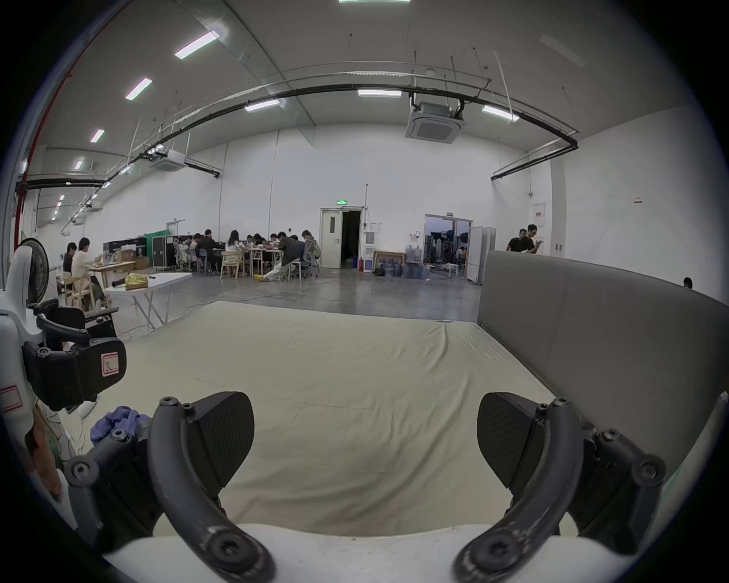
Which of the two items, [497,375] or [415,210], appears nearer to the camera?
[497,375]

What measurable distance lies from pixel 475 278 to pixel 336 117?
272.67 inches

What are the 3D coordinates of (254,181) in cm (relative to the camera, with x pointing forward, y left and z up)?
(667.5, 405.0, 408.0)

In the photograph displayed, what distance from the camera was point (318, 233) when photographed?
7.033 meters

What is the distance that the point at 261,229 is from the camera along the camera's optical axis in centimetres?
706.2

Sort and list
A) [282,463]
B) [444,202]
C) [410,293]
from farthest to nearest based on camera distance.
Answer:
[444,202], [410,293], [282,463]

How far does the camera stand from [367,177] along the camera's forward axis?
650.0cm

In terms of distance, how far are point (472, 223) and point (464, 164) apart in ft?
6.986

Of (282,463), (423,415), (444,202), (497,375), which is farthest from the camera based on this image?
(444,202)

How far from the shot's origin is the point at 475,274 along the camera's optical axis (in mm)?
6133

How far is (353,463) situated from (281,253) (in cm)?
522.6

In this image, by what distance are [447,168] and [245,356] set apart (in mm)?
7758

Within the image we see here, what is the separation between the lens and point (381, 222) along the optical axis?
22.448ft

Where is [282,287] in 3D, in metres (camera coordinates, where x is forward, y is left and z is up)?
(4.408, 1.754, 0.099)

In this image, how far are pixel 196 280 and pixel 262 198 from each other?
3.947 m

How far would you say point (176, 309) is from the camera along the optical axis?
2446 mm

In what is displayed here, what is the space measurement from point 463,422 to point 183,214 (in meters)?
11.322

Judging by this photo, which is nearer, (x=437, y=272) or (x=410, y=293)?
(x=410, y=293)

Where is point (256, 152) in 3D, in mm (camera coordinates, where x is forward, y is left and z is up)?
(6412, 4102, 5285)

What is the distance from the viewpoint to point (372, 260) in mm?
6842

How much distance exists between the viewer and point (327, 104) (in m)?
4.848

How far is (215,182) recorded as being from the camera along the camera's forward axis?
6.723 m

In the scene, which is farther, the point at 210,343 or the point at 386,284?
the point at 386,284
